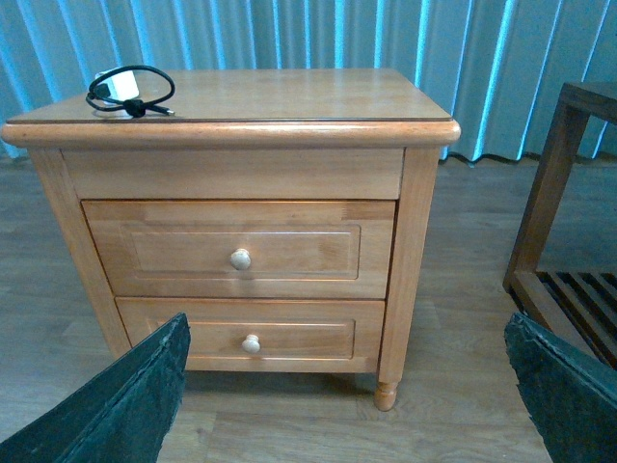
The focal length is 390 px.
how far forward along the tool axis is the drawer @ (324,250) relative to the finger tips 32.5cm
